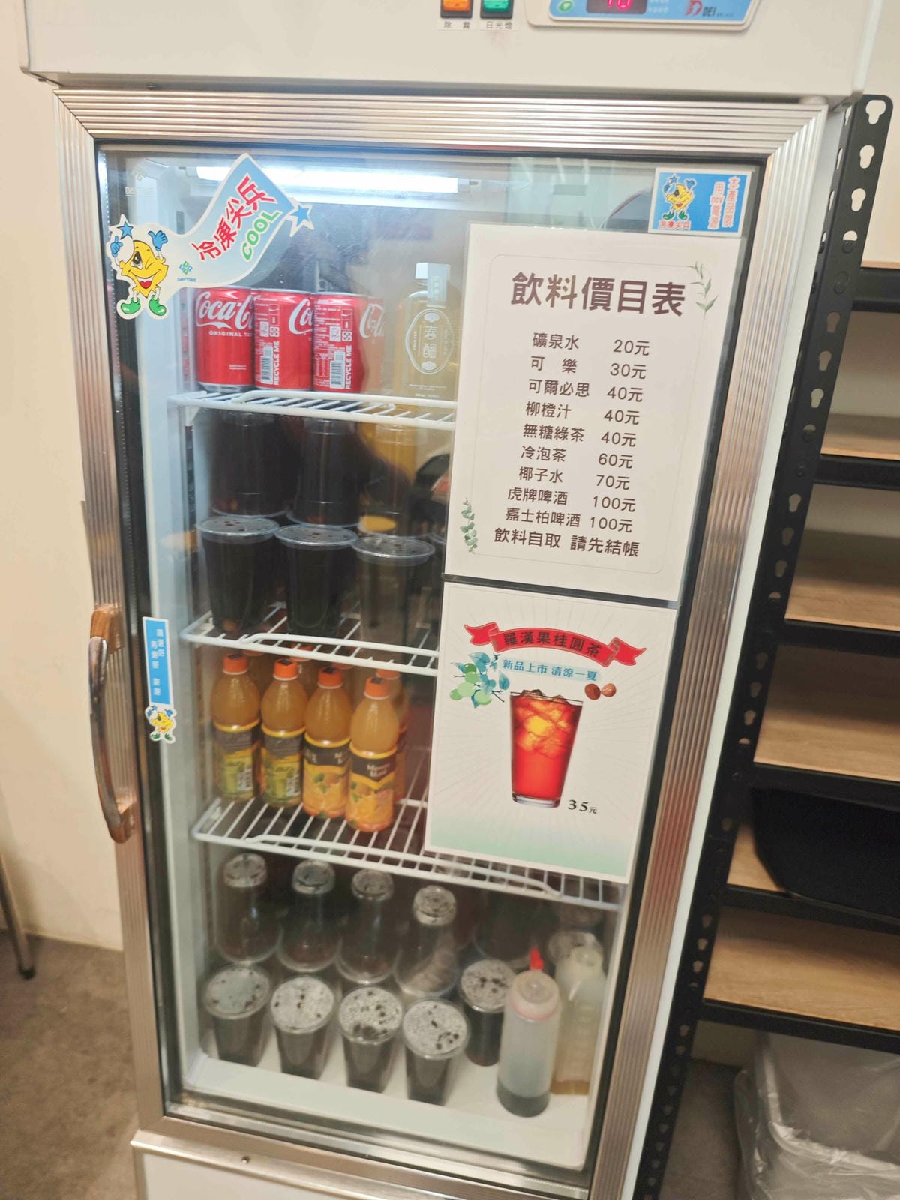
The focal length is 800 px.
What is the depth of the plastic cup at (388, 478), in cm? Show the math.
Edge pixels: (389, 426), (387, 533)
Physical span ≈ 13.4 cm
Span in pixels = sqrt((389 - 387)^2 + (533 - 426)^2) = 107 px
Distance from the camera = focal length * physical span / span in pixels = 800 * 13.4 / 107 = 100.2 cm
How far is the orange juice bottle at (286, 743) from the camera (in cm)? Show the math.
Edge pixels: (287, 658), (277, 808)
Physical span ≈ 20.1 cm
Span in pixels = sqrt((287 - 277)^2 + (808 - 658)^2) = 150 px
Distance from the camera = focal length * physical span / span in pixels = 800 * 20.1 / 150 = 107.2 cm
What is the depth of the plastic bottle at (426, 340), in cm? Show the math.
Edge pixels: (430, 263), (424, 397)
Physical span ≈ 14.4 cm
Span in pixels = sqrt((430 - 424)^2 + (397 - 263)^2) = 134 px
Distance from the camera = focal length * physical span / span in pixels = 800 * 14.4 / 134 = 86.0 cm
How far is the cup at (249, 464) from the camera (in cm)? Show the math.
Edge pixels: (250, 412), (251, 516)
Physical span ≈ 13.1 cm
Span in pixels = sqrt((251 - 250)^2 + (516 - 412)^2) = 104 px
Distance from the camera = focal length * physical span / span in pixels = 800 * 13.1 / 104 = 100.8 cm
